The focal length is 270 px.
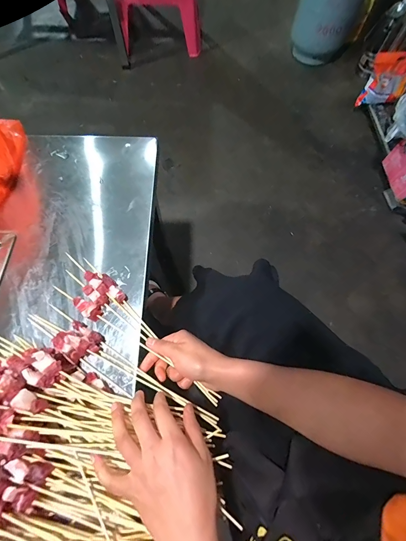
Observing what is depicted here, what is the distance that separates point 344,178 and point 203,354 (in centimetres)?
118.5

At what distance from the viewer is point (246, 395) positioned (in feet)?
1.169

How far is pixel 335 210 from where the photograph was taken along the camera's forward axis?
1.144 metres

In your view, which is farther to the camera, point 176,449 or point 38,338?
point 38,338

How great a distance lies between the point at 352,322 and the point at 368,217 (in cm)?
46.7

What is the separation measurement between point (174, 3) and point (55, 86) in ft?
2.715

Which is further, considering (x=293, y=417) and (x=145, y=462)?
(x=293, y=417)

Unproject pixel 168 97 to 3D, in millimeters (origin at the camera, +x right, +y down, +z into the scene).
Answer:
(-185, -939, 1326)

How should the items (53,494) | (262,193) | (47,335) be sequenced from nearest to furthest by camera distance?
1. (53,494)
2. (47,335)
3. (262,193)

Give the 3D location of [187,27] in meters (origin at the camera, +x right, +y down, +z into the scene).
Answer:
(-0.088, -1.366, 1.323)

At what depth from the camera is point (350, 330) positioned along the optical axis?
3.318 feet

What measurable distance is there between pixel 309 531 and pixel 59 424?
0.305m

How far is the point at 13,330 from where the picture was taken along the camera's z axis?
41.3 centimetres

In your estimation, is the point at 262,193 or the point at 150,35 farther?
the point at 150,35

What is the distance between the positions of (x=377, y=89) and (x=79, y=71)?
5.098 ft

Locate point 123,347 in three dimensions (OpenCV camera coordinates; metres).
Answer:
(-0.115, 0.107, 0.411)

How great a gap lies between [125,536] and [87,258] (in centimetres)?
34.5

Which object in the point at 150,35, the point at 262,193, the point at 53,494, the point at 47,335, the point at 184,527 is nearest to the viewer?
the point at 184,527

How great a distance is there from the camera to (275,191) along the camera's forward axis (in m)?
1.169

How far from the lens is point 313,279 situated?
3.474 ft

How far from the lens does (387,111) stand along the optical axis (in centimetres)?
118.0

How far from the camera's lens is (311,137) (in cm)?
128.2

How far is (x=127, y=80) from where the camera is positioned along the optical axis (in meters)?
1.365
